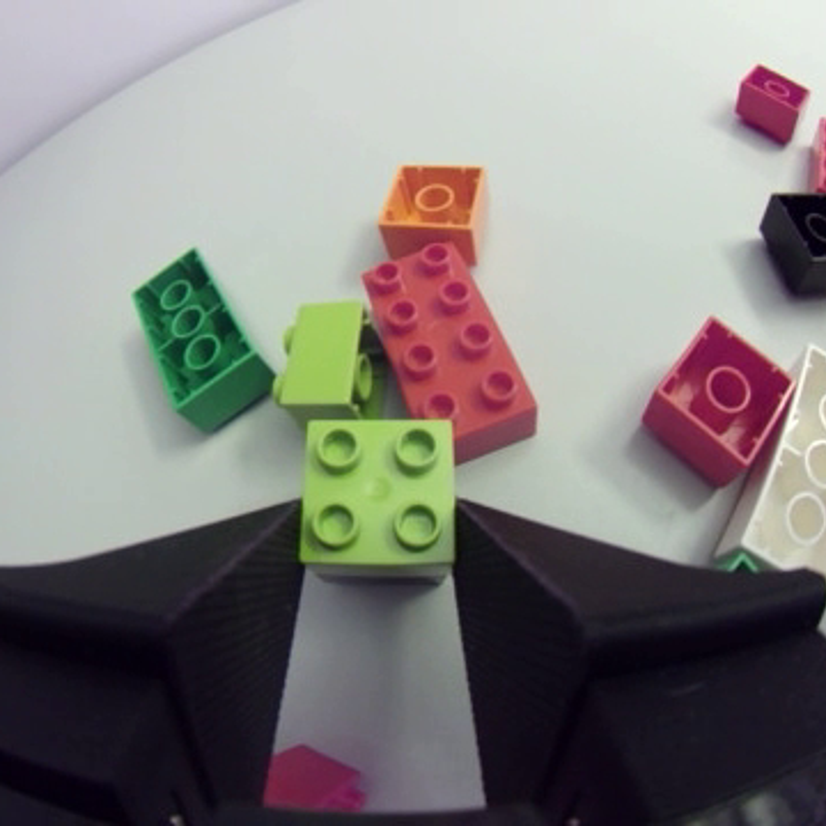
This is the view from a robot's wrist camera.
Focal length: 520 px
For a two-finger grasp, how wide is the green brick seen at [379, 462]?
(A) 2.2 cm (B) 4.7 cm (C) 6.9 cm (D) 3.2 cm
D
